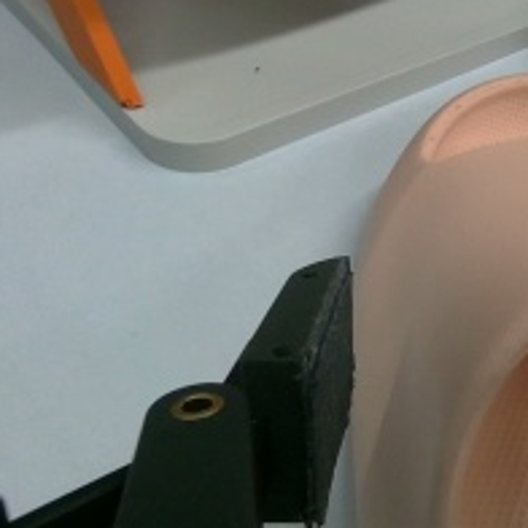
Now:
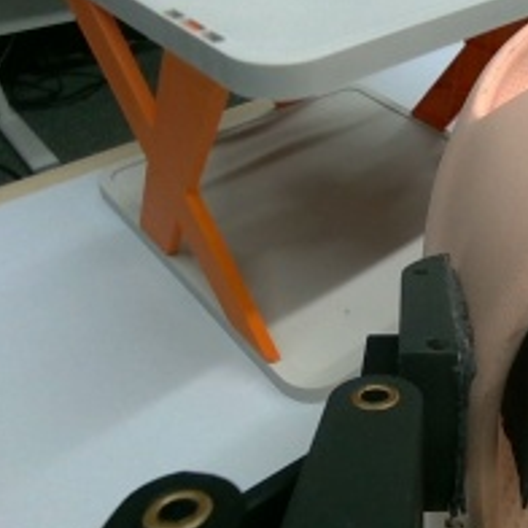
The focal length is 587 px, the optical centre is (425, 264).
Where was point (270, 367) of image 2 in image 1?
[128, 116]
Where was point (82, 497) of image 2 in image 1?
out of view
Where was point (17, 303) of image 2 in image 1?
out of view
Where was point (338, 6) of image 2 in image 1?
out of view
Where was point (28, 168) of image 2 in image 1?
out of view
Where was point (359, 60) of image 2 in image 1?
out of view
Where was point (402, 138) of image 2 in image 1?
out of view
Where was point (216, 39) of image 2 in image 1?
out of view
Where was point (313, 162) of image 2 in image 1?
out of view
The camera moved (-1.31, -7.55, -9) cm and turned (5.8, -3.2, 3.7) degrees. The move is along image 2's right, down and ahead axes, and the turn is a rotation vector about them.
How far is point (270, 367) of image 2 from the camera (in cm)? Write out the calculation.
Same point in image 1: (128, 116)
Lens distortion: small
Without the rotation = (128, 116) rotated by (-5.8, 3.2, -3.7) degrees = (166, 198)
Shift in y = 198 − 367 = -169 px
Pixels from centre = 198 − 264 = -66 px
Depth = (focal length × move down − pixels from centre × move ahead) ÷ shift = (587 × (-7.55) − (-66) × (-9)) ÷ (-169) = (-4431.85 − 594) ÷ (-169) = -5025.85 ÷ (-169) = 29.7 cm
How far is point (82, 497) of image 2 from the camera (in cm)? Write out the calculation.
Same point in image 1: out of view, so can't triangulate
Depth by eye ≈ 25.1 cm
